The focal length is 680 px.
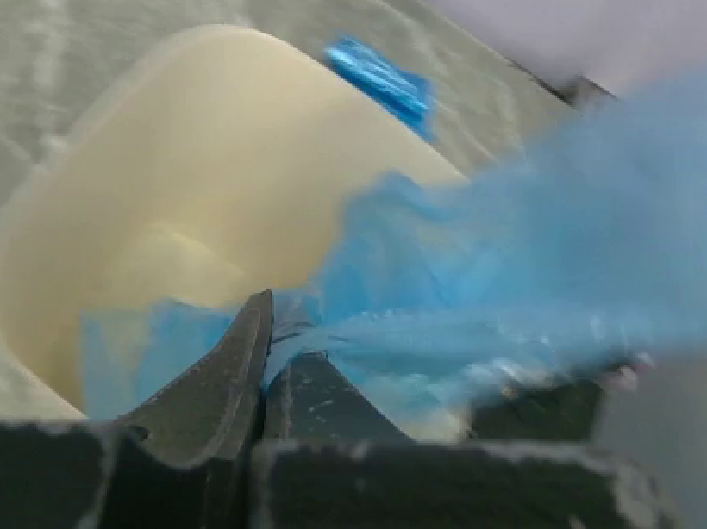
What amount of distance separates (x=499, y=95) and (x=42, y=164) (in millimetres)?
482

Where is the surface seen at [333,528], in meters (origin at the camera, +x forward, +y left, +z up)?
(0.032, 0.001, -0.012)

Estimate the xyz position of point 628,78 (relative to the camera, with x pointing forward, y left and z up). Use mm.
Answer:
(784, -314, 214)

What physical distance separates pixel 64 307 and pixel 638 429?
21.75 inches

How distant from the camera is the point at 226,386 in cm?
9.2

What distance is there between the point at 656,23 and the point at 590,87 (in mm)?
112

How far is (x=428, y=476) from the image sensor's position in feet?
0.111

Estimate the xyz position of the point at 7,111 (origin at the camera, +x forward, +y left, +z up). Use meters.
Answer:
(0.529, 0.284, 0.126)

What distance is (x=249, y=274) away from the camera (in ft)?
1.874

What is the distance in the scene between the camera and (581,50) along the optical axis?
2.535 ft

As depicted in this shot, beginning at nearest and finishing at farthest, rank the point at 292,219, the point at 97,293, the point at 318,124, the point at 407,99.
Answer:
the point at 318,124
the point at 292,219
the point at 97,293
the point at 407,99

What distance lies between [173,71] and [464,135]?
43.8 cm

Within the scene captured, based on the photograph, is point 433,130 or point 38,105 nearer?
point 38,105

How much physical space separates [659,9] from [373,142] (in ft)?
1.588

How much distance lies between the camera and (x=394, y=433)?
0.256 feet

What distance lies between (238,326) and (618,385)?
654mm

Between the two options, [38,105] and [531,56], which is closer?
[38,105]

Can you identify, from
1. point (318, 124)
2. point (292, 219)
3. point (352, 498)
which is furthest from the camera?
point (292, 219)

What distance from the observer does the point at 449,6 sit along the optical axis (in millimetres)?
772

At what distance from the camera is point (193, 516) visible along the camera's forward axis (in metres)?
0.049

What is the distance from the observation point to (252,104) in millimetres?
381

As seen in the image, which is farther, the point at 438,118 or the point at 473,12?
the point at 473,12

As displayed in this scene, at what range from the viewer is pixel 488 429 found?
62.7 cm
